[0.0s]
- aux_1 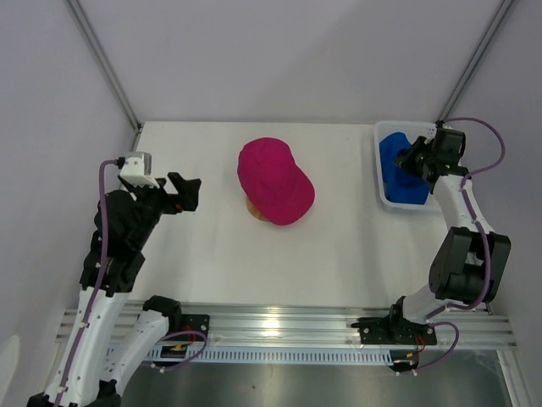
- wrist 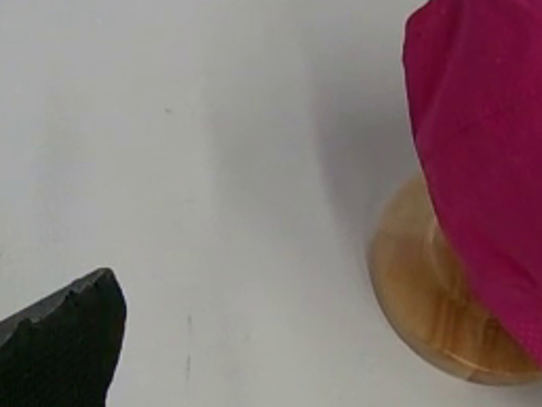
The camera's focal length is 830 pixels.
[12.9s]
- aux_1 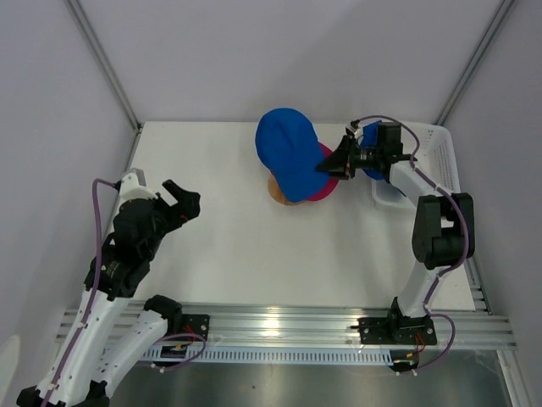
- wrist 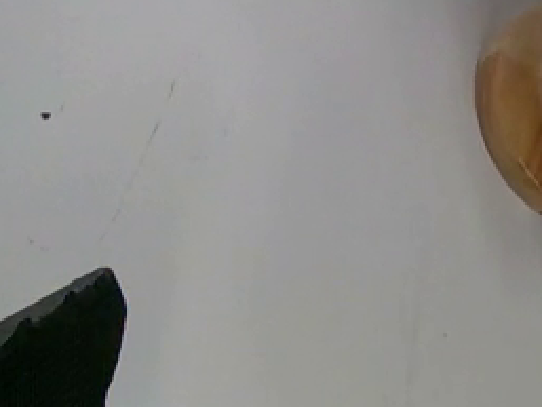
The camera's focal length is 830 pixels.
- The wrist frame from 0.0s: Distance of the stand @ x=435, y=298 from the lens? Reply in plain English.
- The distance between the lens and the stand @ x=435, y=298 is 48.6 cm.
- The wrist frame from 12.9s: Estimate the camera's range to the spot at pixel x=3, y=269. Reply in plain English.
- By my estimate, the spot at pixel x=3, y=269 is 37.7 cm from the camera.
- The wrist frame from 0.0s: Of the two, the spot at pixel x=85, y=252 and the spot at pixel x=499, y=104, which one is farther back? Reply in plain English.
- Between the spot at pixel x=499, y=104 and the spot at pixel x=85, y=252, the one that lies farther from the camera is the spot at pixel x=85, y=252.
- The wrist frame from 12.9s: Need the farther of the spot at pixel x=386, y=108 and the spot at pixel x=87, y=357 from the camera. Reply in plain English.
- Comparing how far the spot at pixel x=386, y=108 and the spot at pixel x=87, y=357 are from the camera, the farther is the spot at pixel x=386, y=108.
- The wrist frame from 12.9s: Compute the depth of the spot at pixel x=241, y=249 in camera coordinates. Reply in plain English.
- Seen from the camera, the spot at pixel x=241, y=249 lies at a depth of 42.2 cm.
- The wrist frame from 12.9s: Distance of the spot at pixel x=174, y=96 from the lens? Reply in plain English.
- The distance between the camera and the spot at pixel x=174, y=96 comes out to 43.0 cm.
